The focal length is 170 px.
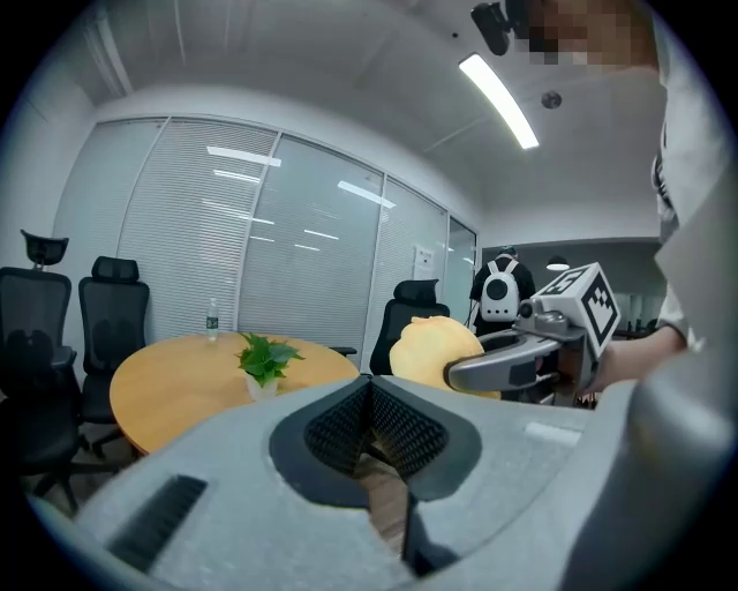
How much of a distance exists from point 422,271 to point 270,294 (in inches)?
62.35

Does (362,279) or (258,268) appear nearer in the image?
(258,268)

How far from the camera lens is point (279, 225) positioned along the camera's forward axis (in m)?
1.191

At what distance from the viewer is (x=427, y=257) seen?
6.577 feet

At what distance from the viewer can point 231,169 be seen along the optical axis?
94.5 cm

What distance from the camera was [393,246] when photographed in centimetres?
174.9

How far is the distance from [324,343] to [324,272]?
1.952 ft

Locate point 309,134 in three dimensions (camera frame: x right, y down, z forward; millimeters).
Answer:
(-560, -1469, 1240)

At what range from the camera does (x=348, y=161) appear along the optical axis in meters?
1.439

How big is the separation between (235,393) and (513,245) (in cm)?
350.1

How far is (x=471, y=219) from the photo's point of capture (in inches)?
100.52

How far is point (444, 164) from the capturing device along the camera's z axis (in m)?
2.196

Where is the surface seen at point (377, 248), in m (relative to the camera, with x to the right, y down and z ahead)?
(0.074, -0.420, 1.640)

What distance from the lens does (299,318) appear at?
51.36 inches

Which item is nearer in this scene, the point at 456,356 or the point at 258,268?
the point at 456,356

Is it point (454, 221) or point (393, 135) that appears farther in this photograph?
point (454, 221)

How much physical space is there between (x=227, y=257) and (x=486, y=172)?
13.475ft
